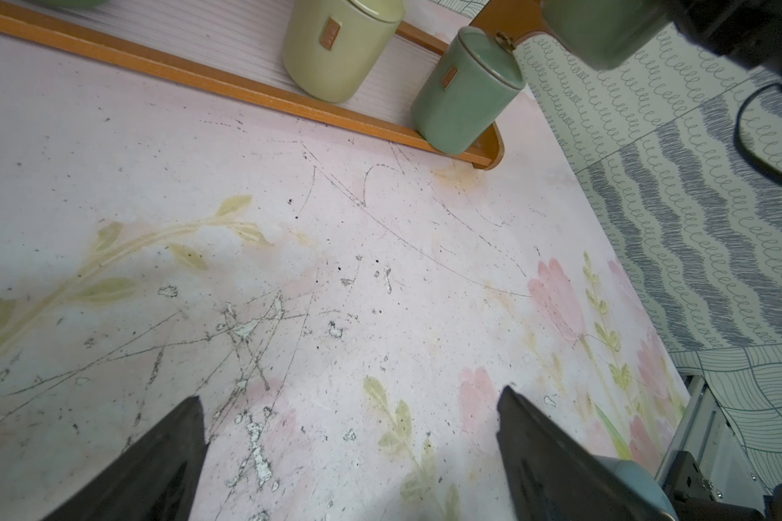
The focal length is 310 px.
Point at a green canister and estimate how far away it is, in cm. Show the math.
Location: (473, 84)
Edge pixels: (437, 64), (497, 115)
Size in the image = sqrt((497 - 437)^2 + (115 - 64)^2) = 79 px
Actual size ≈ 7.4 cm
Distance from the camera = focal length * actual size / size in the image = 310 * 7.4 / 79 = 29.0 cm
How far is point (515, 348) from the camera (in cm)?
31.8
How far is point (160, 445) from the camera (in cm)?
7.4
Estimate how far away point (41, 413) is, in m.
0.140
